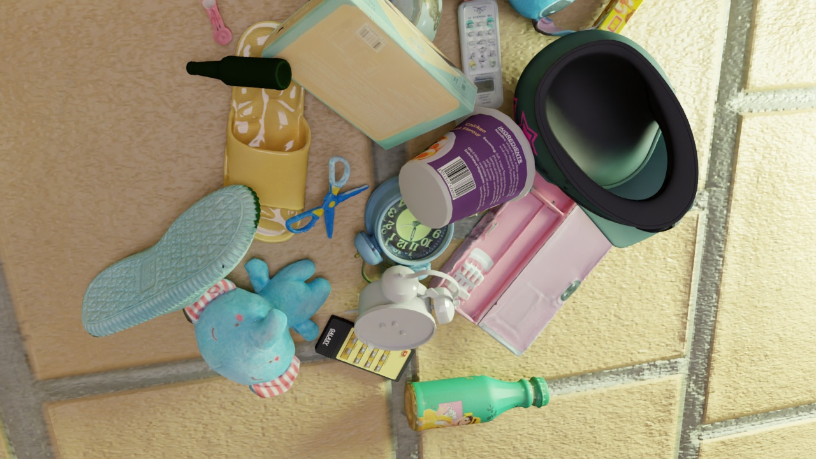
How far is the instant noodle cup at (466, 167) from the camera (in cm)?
68.4
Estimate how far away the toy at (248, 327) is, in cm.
73.7
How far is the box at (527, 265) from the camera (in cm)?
82.3
